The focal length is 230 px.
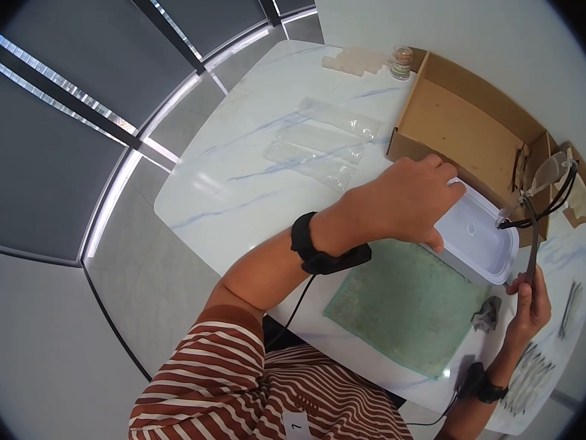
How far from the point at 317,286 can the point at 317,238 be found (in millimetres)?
147

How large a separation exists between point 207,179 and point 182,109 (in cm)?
165.9

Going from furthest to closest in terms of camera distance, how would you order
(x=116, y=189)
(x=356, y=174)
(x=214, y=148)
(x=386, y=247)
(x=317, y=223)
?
(x=116, y=189)
(x=214, y=148)
(x=356, y=174)
(x=386, y=247)
(x=317, y=223)

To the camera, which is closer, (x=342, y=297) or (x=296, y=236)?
(x=296, y=236)

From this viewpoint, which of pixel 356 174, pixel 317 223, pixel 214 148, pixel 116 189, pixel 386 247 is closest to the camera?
pixel 317 223

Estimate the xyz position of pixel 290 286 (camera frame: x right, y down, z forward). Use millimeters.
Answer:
(-4, 87, 287)

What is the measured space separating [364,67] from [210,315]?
1.799ft

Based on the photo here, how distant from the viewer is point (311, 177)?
383 mm

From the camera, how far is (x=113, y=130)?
4.540 feet

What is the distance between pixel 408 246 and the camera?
0.32 meters

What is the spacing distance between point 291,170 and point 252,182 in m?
0.08

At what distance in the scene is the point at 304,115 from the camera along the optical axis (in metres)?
0.42

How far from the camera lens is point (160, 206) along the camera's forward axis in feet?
1.53

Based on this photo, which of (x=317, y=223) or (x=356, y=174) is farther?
(x=356, y=174)

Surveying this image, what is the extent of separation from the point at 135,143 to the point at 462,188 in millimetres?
2341

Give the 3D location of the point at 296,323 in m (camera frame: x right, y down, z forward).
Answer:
(0.006, 0.167, 0.336)

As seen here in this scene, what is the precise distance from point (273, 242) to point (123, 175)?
2.29m

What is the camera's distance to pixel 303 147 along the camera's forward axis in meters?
0.40

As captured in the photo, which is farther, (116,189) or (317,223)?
(116,189)

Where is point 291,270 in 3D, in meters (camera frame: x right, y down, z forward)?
(-0.002, 0.064, 0.280)

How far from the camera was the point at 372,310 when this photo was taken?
31.1 cm

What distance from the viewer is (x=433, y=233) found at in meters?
0.23

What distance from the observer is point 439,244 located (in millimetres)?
234
